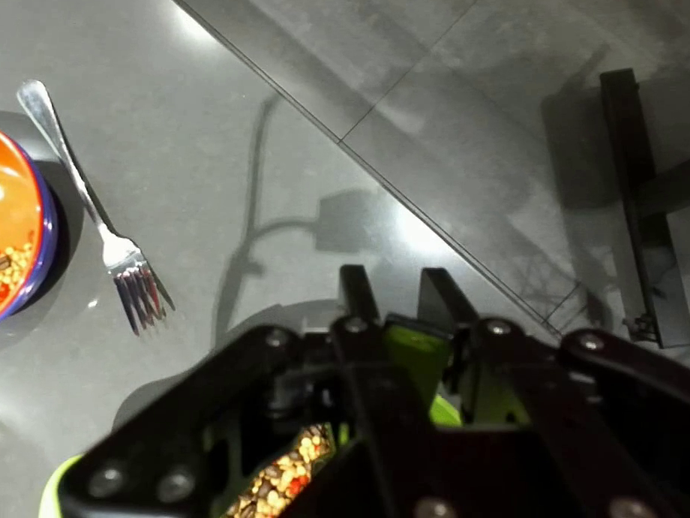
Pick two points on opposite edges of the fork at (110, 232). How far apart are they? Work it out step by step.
True size ≈ 19.3 cm
Endpoints: (35, 81), (155, 322)
Apparent size = sqrt((155 - 35)^2 + (322 - 81)^2) = 269 px
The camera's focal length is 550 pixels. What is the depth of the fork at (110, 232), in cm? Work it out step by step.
Depth = focal length * true size / apparent size = 550 * 19.3 / 269 = 39.5 cm
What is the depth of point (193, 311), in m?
0.355
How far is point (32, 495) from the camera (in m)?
0.351
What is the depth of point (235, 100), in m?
0.371
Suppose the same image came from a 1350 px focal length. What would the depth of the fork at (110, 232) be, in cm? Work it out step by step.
Depth = focal length * true size / apparent size = 1350 * 19.3 / 269 = 96.9 cm
